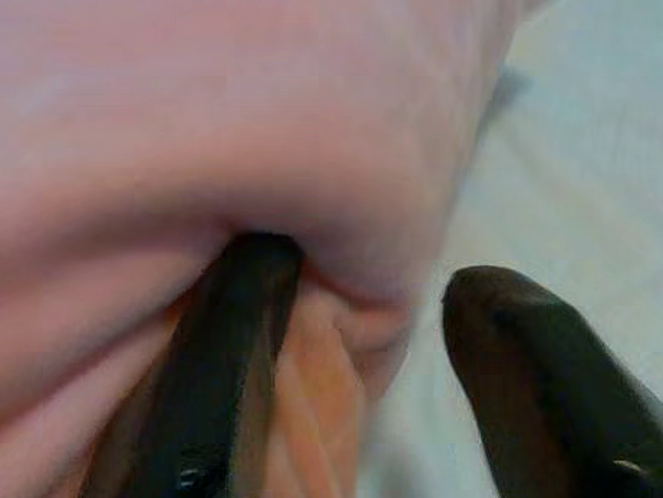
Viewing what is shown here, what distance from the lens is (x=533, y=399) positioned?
7.0cm

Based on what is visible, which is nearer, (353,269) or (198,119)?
(198,119)

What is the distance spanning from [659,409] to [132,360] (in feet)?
0.216

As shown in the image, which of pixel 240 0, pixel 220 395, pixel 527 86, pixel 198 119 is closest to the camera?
pixel 220 395

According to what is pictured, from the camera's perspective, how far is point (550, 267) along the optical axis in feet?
0.853

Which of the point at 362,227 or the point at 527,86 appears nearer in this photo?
the point at 362,227

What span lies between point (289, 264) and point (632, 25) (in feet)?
1.354

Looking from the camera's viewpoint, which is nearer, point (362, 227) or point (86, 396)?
point (86, 396)

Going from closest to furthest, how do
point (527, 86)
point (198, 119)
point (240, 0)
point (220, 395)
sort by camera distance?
point (220, 395) → point (198, 119) → point (240, 0) → point (527, 86)

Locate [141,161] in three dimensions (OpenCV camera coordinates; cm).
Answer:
(-2.6, -1.2, 7.8)

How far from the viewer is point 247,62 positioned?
0.313ft

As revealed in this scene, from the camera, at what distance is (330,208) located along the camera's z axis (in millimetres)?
94

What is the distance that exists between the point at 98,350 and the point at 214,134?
34mm

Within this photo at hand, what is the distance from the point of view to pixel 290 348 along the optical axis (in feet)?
0.340

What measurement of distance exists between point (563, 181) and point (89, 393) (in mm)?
272

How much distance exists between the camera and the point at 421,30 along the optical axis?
15.2 cm

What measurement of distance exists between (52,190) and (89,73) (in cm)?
2.5

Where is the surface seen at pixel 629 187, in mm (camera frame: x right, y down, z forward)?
(150, -31, 296)

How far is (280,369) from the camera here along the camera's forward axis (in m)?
0.100

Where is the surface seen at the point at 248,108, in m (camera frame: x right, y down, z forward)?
(-0.013, -0.022, 0.088)

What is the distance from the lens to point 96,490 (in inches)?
2.32

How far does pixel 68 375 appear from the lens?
7.7 centimetres

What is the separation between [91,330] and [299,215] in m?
0.035
